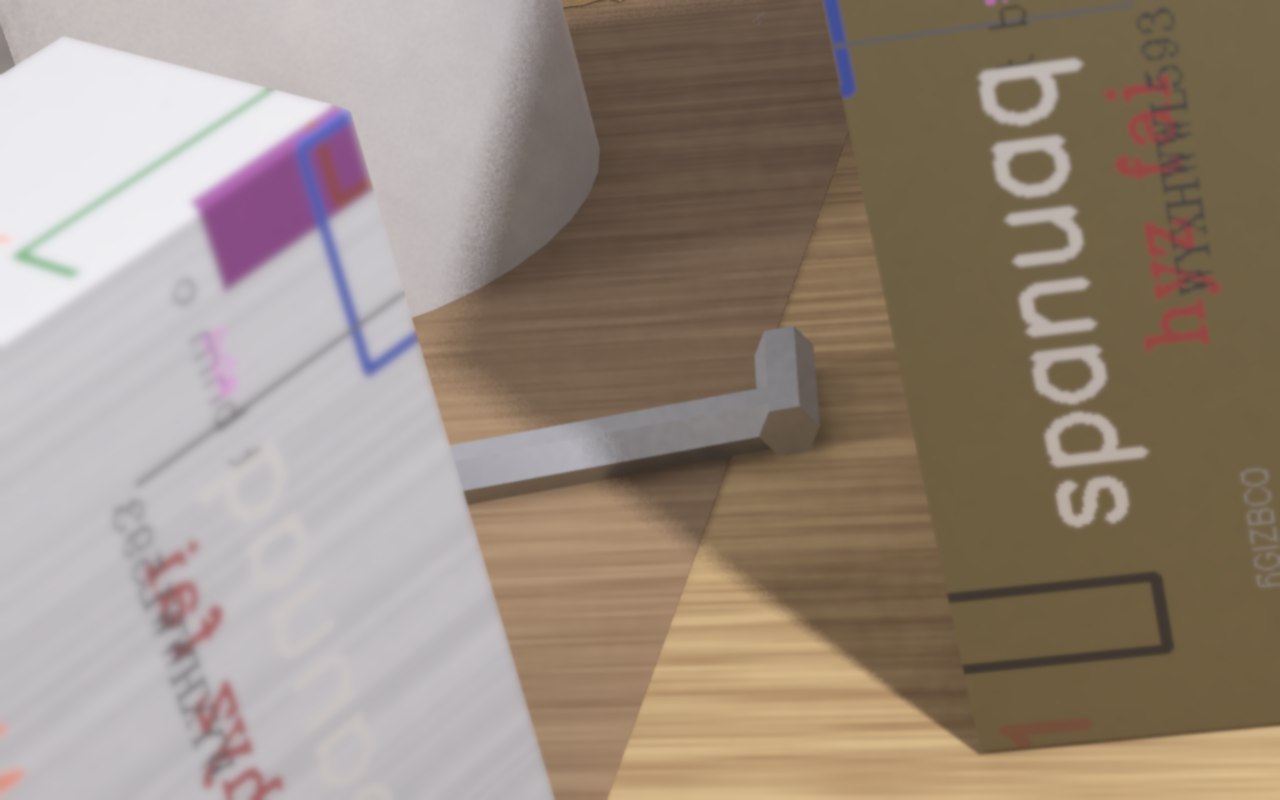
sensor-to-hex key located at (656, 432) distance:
502 mm
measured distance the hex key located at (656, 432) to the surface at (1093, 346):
114 mm
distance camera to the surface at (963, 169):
389 mm
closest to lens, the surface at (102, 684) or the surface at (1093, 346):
the surface at (102, 684)
